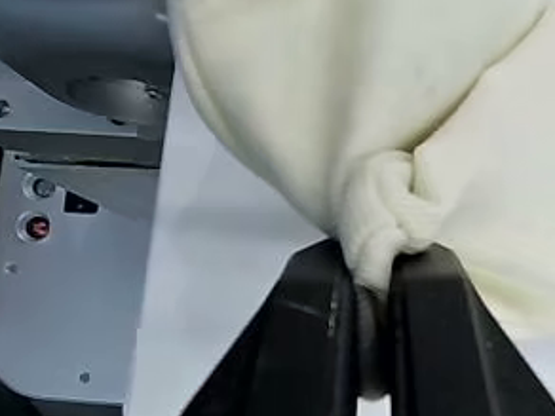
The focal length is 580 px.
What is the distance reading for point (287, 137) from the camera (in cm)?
9.5

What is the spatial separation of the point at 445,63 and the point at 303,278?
0.056 meters

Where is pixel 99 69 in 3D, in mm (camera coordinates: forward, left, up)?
(237, 67, 53)

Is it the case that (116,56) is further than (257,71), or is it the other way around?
(116,56)

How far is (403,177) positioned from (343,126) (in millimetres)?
15

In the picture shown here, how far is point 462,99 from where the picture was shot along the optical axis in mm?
103

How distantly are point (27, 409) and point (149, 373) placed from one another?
762 mm

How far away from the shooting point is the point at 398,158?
9.0 cm

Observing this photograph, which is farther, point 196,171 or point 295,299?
point 196,171

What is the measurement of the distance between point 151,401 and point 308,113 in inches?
4.01

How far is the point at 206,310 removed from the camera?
0.529ft

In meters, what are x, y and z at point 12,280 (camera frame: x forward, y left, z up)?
(0.731, 0.299, -0.084)

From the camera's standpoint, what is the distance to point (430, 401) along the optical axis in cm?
6.0

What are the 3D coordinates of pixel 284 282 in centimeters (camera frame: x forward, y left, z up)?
(7.6, -0.1, -1.0)

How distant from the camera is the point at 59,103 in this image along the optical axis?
0.307 meters

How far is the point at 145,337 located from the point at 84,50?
0.113m

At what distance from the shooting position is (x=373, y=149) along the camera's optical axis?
0.094 metres

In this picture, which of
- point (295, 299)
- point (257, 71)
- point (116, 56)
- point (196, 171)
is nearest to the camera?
point (295, 299)

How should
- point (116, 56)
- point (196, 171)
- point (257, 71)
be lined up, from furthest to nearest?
1. point (116, 56)
2. point (196, 171)
3. point (257, 71)

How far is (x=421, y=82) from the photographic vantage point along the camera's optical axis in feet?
0.337

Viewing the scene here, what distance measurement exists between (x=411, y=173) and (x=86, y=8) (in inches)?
6.07

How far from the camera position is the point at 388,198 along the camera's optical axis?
8.2cm
